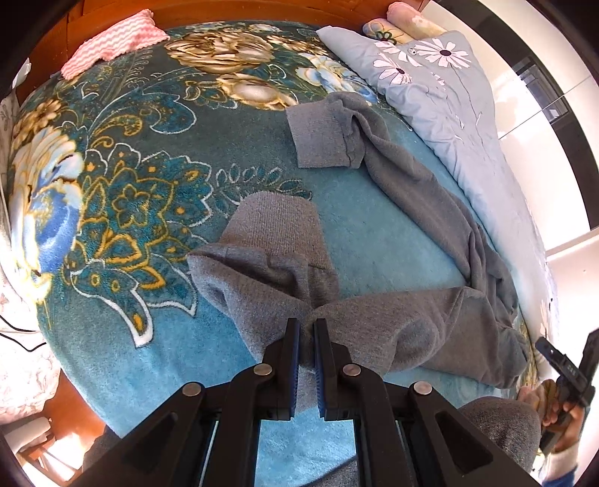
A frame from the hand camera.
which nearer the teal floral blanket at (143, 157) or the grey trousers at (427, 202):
The teal floral blanket.
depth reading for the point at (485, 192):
38.9 cm.
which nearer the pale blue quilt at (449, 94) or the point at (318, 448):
The point at (318, 448).
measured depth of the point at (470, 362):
25.2 cm.
